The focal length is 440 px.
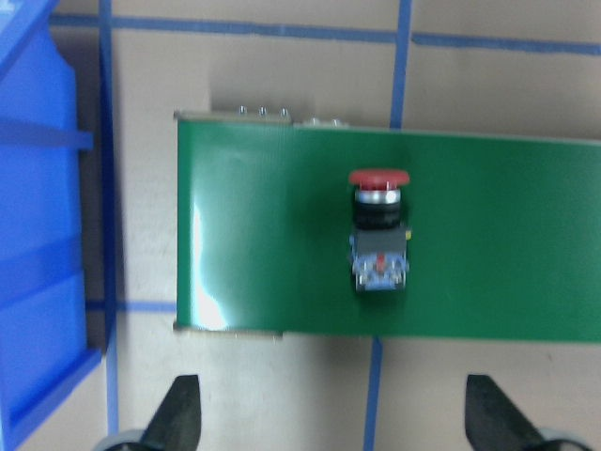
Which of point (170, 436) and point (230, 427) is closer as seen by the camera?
point (170, 436)

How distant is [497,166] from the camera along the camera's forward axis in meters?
0.300

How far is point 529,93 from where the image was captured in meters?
0.361

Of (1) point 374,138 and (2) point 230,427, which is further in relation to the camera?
(2) point 230,427

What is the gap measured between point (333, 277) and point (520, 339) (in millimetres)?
146

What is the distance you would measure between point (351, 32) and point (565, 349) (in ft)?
1.116

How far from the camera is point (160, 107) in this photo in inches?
14.15

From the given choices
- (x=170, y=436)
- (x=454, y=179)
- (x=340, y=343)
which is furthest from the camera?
(x=340, y=343)

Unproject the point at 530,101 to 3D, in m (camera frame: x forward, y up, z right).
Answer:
(0.362, 0.104, 0.189)

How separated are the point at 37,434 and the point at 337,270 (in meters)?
0.331

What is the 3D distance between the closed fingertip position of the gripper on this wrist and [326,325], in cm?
15.6

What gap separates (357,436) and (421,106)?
304 mm

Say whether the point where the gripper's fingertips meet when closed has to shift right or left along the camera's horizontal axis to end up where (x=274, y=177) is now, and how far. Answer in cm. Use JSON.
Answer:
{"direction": "left", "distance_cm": 3.2}

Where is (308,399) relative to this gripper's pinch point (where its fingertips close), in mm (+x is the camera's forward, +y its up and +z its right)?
(242, -102, -7)

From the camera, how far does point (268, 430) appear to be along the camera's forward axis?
0.406 meters

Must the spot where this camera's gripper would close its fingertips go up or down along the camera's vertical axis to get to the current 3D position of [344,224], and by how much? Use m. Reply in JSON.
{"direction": "up", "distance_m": 0.060}

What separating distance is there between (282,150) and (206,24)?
138 millimetres

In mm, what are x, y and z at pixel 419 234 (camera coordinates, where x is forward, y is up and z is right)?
(307, -5, 82)

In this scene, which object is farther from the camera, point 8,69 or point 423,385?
point 423,385

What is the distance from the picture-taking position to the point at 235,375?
397 millimetres

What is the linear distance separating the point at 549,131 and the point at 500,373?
0.220m

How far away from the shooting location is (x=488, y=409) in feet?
0.415

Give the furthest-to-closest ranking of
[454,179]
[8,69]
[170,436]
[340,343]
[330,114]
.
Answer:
[340,343]
[330,114]
[454,179]
[8,69]
[170,436]

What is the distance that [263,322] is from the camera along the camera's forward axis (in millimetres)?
314

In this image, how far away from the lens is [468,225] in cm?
30.6

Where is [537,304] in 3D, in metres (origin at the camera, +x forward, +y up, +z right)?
(0.316, -0.056, 0.171)

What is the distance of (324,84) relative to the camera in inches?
14.11
